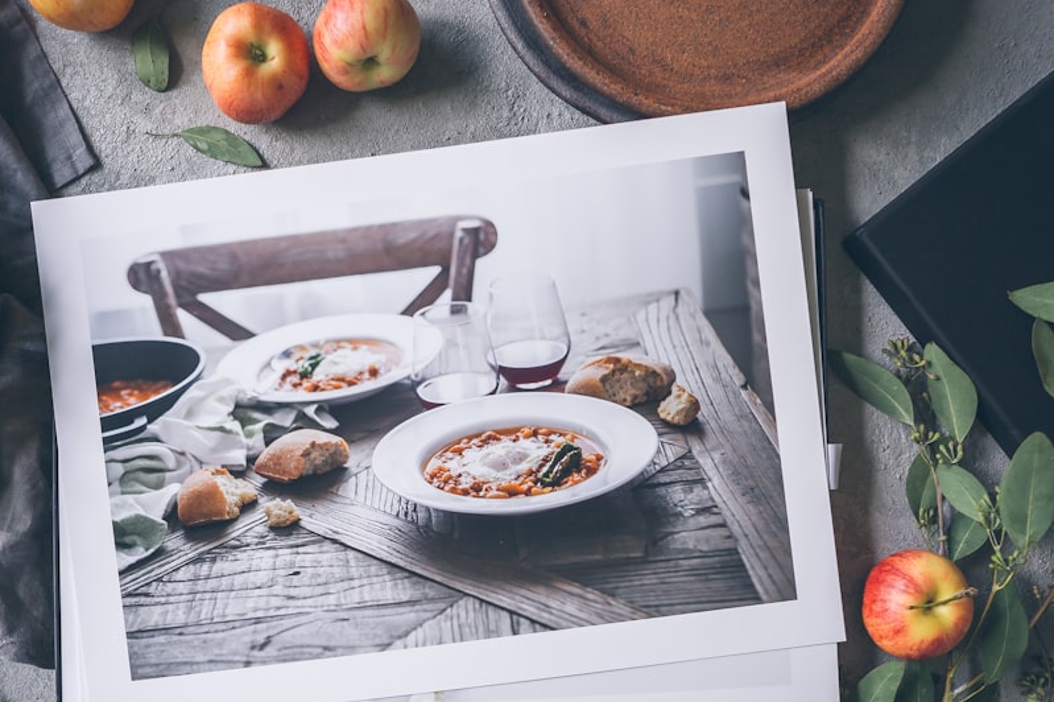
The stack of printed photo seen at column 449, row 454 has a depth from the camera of 55.8 cm.
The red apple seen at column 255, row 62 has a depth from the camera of 53.5 cm.
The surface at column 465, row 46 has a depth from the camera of 56.1 cm.
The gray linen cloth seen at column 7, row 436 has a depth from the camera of 54.1 cm.
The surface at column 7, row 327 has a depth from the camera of 54.4 cm.
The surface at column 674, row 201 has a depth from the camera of 55.4 cm.
